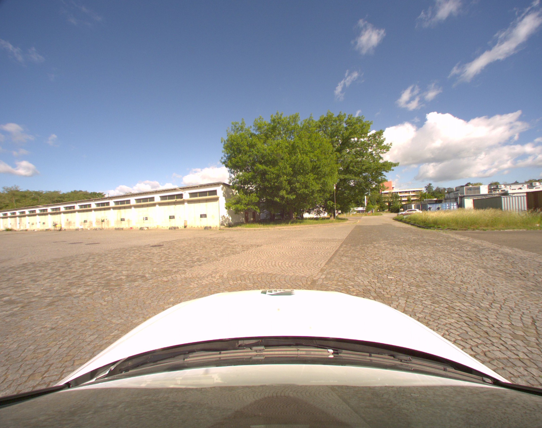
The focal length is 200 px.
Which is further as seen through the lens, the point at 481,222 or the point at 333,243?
the point at 481,222

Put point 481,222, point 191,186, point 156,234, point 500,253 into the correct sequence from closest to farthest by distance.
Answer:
point 500,253 < point 481,222 < point 156,234 < point 191,186

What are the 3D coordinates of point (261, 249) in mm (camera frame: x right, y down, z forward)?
(-594, 1599, 9045)

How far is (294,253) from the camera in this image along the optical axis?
7.63 meters

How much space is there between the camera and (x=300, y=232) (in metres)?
16.1

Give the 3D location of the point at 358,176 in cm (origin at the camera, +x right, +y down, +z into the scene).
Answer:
(1344, -573, 3238)

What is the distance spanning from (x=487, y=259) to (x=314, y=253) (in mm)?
4954

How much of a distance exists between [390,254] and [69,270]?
10370 millimetres

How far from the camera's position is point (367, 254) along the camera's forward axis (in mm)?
6788

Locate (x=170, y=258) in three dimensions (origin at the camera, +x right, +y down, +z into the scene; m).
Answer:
(-3.91, 1.70, 7.60)

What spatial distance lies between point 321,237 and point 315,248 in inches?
154

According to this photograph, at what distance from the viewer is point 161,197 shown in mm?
30605

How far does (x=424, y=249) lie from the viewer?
7.48m

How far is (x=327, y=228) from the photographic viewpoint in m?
19.0

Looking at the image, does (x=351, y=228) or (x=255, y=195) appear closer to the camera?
(x=351, y=228)

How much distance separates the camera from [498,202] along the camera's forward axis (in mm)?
21643

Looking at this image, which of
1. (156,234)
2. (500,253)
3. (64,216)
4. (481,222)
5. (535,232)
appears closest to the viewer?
(500,253)

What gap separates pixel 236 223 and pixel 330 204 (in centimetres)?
1619

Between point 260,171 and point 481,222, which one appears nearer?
point 481,222

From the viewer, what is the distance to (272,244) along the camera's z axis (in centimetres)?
1003

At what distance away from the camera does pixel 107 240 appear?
17383mm

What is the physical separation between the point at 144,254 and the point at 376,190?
33.0 m

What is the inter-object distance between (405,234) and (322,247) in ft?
23.7
